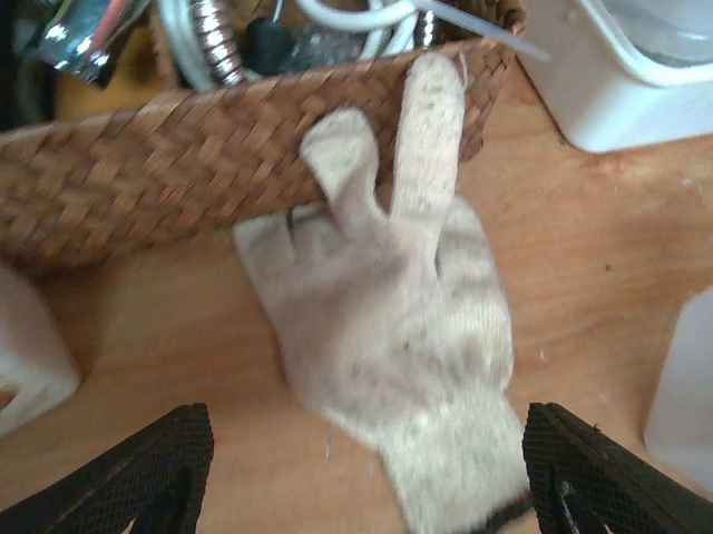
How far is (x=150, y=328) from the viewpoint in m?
0.202

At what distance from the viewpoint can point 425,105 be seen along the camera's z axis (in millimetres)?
168

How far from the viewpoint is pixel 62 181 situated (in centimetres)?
15.7

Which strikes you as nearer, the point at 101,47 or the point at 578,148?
the point at 101,47

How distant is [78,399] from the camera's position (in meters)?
0.185

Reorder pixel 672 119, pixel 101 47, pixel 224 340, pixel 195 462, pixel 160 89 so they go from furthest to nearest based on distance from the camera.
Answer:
pixel 672 119
pixel 224 340
pixel 160 89
pixel 101 47
pixel 195 462

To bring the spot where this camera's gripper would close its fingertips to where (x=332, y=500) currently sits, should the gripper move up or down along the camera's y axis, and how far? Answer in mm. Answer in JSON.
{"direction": "down", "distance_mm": 62}

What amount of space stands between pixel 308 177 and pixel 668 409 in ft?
0.653

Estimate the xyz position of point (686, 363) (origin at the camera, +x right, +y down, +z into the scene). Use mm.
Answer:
(154, 43, 205)

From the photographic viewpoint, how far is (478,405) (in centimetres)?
19.6

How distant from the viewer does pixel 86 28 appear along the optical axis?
5.78 inches

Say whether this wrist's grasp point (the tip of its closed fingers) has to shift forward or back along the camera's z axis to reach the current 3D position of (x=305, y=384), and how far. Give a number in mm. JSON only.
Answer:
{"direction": "forward", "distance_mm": 90}

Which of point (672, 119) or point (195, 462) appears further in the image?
point (672, 119)

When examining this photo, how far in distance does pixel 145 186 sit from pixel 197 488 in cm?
12.7

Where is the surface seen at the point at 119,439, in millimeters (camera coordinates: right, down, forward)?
(-103, 70, 180)

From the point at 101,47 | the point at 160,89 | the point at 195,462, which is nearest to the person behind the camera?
the point at 195,462

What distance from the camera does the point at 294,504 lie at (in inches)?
7.02

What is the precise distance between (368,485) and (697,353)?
0.164 m

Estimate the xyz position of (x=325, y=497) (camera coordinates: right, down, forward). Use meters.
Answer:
(-0.016, 0.094, 0.181)

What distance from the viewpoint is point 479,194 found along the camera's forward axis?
25.9cm

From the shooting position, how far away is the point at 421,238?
0.192 metres

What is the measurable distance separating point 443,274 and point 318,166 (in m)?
0.082

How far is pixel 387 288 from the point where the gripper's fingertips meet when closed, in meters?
0.094

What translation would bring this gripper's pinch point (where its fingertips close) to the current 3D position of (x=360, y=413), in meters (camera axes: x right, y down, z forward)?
(-0.002, 0.025, 0.086)

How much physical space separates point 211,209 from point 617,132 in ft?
0.791

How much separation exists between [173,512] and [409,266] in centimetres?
12.9

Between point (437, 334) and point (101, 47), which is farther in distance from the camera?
point (437, 334)
